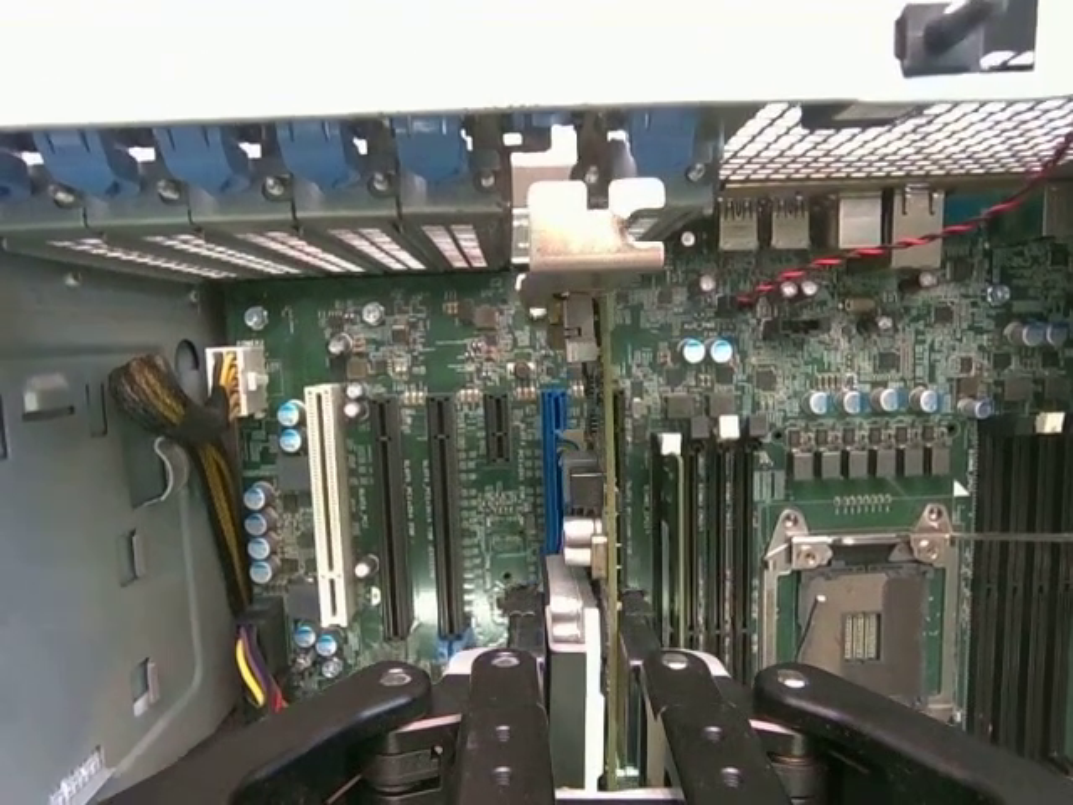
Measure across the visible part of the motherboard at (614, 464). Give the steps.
Real size ≈ 27.6 cm
Edge pixels: (241, 467), (979, 462)
Size in the image = √((979 - 241)² + (467 - 462)²) = 738 px
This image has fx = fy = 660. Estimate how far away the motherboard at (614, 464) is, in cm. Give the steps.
Distance from the camera = focal length · real size / size in the image = 660 · 27.6 / 738 = 24.7 cm
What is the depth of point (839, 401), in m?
0.24
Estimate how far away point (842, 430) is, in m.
0.24
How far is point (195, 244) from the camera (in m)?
0.15
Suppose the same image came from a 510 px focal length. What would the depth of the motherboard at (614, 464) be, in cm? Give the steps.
Distance from the camera = focal length · real size / size in the image = 510 · 27.6 / 738 = 19.1 cm
